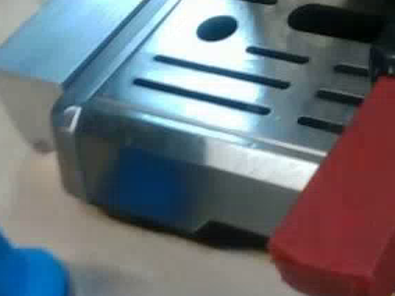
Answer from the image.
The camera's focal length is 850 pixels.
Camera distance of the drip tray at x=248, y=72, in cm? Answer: 34.4cm.
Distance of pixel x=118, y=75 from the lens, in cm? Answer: 36.6cm.
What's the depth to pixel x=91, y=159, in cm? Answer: 35.7cm.
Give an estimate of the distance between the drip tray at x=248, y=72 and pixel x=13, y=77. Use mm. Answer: 117mm.
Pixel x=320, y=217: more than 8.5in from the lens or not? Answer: No.
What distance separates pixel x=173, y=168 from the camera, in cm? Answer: 33.0cm.
